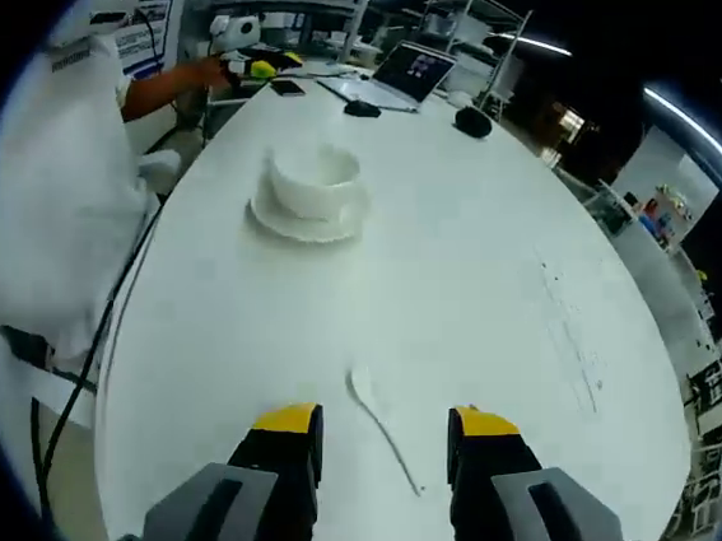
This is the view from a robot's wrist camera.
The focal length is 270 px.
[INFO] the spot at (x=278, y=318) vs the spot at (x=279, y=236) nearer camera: the spot at (x=278, y=318)
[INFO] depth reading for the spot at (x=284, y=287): 25.8cm
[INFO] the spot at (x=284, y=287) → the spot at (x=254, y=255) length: 5.3cm
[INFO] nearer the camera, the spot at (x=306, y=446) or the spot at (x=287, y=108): the spot at (x=306, y=446)
